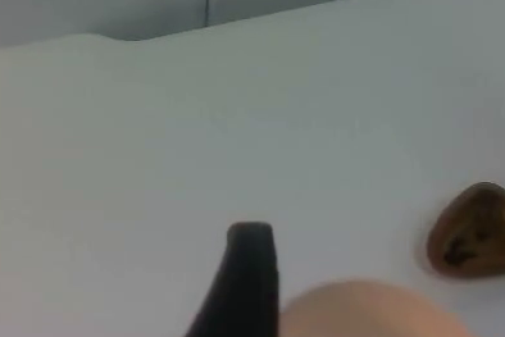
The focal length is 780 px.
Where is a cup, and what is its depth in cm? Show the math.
Location: (488, 231)
Edges: (479, 183), (492, 276)
Apparent span = sqrt((492 - 479)**2 + (276 - 183)**2) = 94 px
Actual span ~ 7.4 cm
Depth = focal length * actual span / apparent span = 780 * 7.4 / 94 = 61.4 cm
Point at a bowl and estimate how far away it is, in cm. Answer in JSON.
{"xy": [372, 323], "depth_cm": 48.8}
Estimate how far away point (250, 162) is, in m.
0.649
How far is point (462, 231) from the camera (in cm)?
58.1
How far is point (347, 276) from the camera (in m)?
0.574
